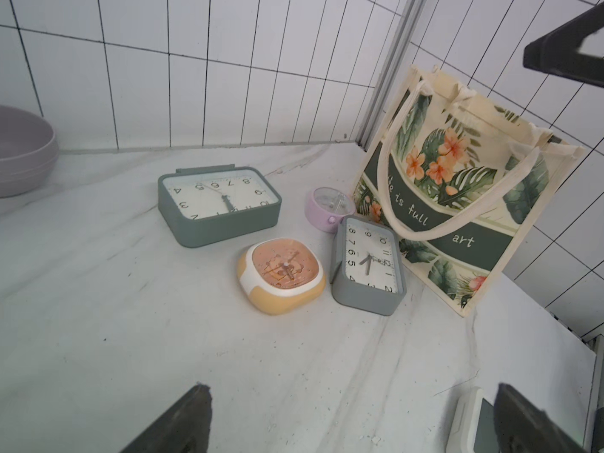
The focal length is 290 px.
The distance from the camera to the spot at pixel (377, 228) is 46.7 centimeters.
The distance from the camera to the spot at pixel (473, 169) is 34.8 centimeters.
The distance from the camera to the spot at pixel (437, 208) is 39.5 centimeters.
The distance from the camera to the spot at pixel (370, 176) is 49.3 centimeters.
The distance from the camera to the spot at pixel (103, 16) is 42.6 centimeters.
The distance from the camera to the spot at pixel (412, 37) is 69.1 centimeters.
